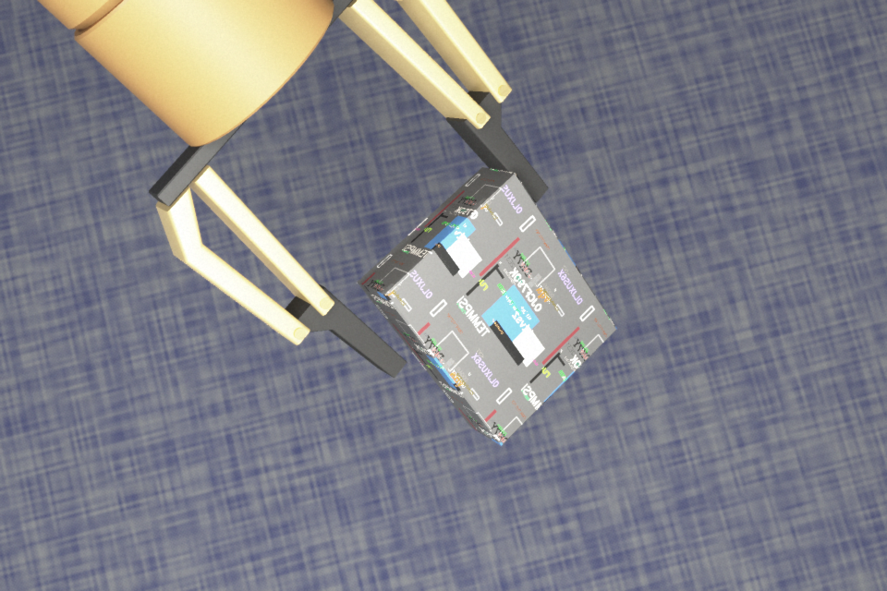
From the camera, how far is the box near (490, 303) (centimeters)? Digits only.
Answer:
44
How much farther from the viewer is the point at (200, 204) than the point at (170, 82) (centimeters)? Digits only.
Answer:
42
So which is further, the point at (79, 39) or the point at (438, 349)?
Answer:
point at (438, 349)
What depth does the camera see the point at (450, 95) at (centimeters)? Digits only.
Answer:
41
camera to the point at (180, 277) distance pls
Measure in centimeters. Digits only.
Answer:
76
